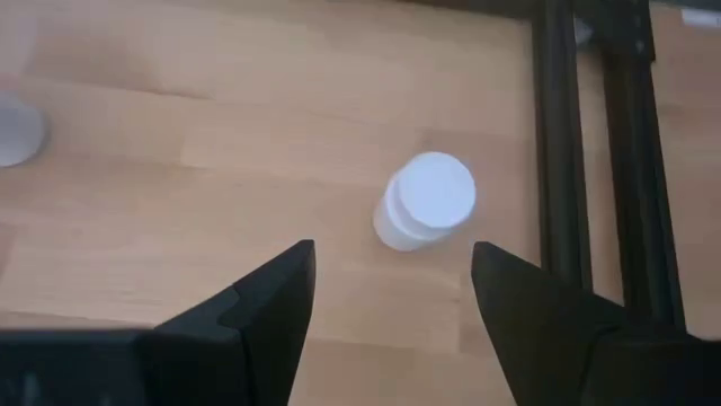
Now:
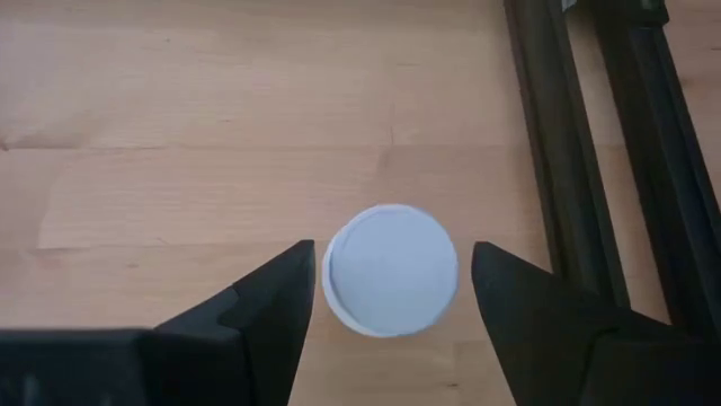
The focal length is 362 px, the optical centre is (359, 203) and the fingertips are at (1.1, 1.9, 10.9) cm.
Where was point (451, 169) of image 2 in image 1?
[473, 150]
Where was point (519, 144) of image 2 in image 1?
[528, 139]
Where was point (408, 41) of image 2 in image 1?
[452, 52]
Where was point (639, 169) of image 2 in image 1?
[616, 171]
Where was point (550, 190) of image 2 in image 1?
[546, 175]
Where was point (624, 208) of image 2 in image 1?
[600, 201]
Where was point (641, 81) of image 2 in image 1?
[627, 105]
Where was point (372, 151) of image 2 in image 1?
[416, 130]
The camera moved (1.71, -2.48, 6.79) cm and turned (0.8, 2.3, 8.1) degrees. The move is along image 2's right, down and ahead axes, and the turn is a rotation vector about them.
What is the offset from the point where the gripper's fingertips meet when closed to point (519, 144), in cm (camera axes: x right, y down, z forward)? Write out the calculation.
Match in image 1: (528, 139)
Lens distortion: small
Corrected for the turn = (528, 139) rotated by (-0.8, -2.3, -8.1) degrees = (500, 124)
Shift in y = 124 - 144 = -20 px
Pixels from centre = 124 - 203 = -79 px
Depth = (focal length * move down - pixels from centre * move ahead) / shift = (362 * (-2.48) - (-79) * 6.79) / (-20) = (-897.76 - (-536.41)) / (-20) = -361.35 / (-20) = 18.1 cm
Right of the camera = (x - centre x) * depth / focal length = (519 - 359) * 18.1 / 362 = 8.0 cm
Down from the camera = (y - centre y) * depth / focal length = (144 - 203) * 18.1 / 362 = -3.0 cm
From the fingertips = (right, down, depth) - fingertips = (8.0, -3.0, 18.1) - (1.1, 1.9, 10.9) = (6.9, -4.9, 7.2) cm
Between the fingers? no
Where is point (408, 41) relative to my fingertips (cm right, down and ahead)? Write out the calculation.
Match in image 1: (452, 52)
Lens distortion: small
Corrected for the turn = (452, 52) rotated by (-0.8, -2.3, -8.1) degrees = (415, 49)
Shift in y = 49 - 41 = 8 px, too small to triangulate
Depth ≈ 20.4 cm
Right of the camera = (x - centre x) * depth / focal length = (408 - 359) * 20.4 / 362 = 2.8 cm
Down from the camera = (y - centre y) * depth / focal length = (41 - 203) * 20.4 / 362 = -9.1 cm
From the fingertips = (right, down, depth) - fingertips = (2.8, -9.1, 20.4) - (1.1, 1.9, 10.9) = (1.7, -11.0, 9.5) cm
Between the fingers? no
